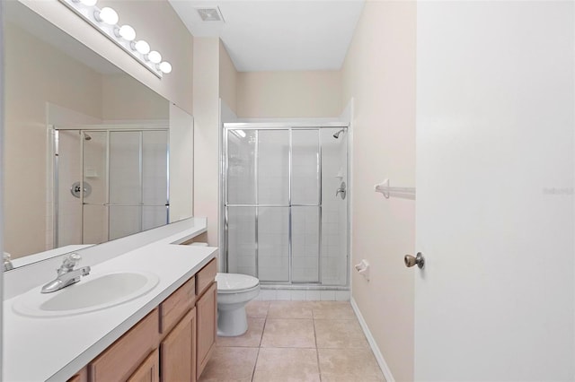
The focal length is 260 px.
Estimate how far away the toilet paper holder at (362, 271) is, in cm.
209.6
